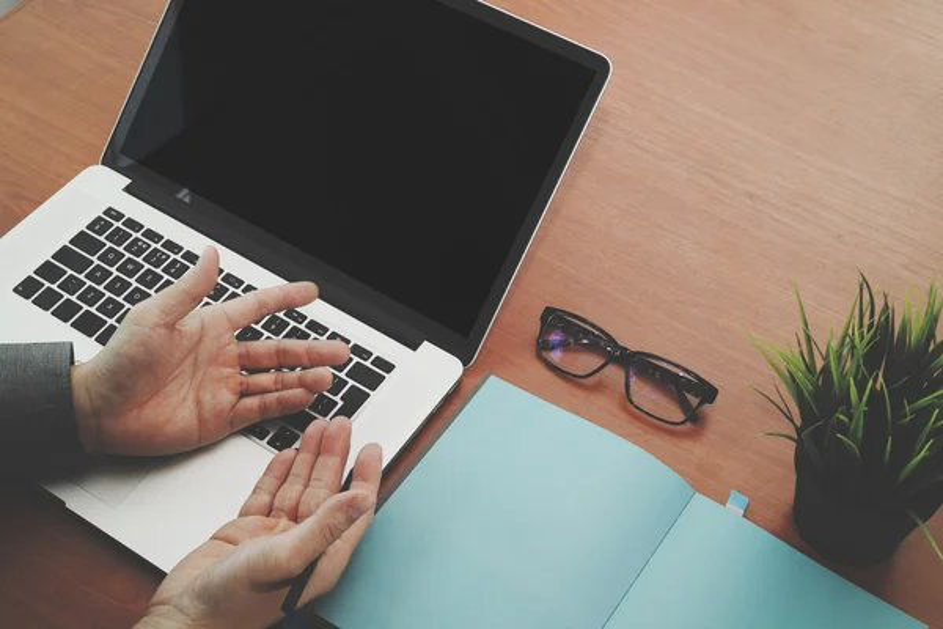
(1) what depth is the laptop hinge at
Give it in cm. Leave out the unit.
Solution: 111.9
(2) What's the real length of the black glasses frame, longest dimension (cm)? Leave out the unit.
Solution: 14.5
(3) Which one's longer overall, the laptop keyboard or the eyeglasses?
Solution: laptop keyboard
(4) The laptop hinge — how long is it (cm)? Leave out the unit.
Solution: 26.0
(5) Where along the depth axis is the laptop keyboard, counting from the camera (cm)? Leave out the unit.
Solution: 110.6
